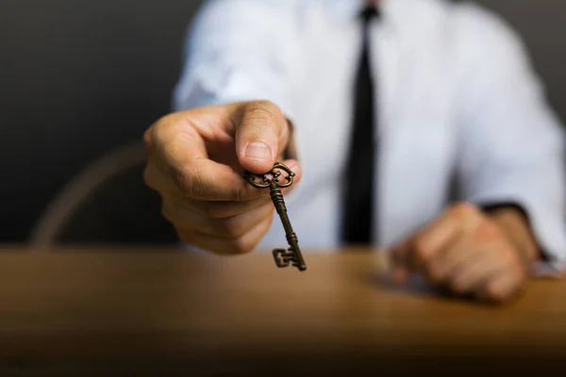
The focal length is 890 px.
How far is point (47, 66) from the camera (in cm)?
158.6
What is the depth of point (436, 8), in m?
1.58
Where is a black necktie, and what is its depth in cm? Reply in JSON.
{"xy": [361, 150], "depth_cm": 134.9}
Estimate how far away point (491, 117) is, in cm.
148.8
